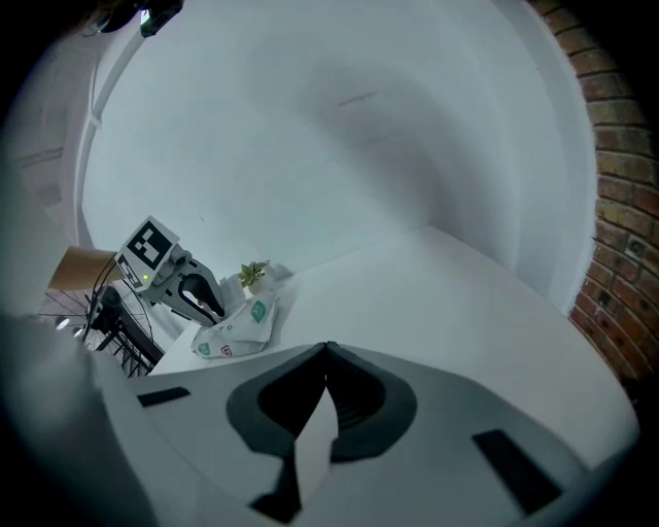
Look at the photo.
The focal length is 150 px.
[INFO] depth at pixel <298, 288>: 30.9 cm.
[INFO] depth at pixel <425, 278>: 18.4 cm.
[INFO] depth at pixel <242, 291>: 27.3 cm.
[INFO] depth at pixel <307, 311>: 23.0 cm.
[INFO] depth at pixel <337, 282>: 27.0 cm.
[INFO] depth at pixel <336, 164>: 27.6 cm.
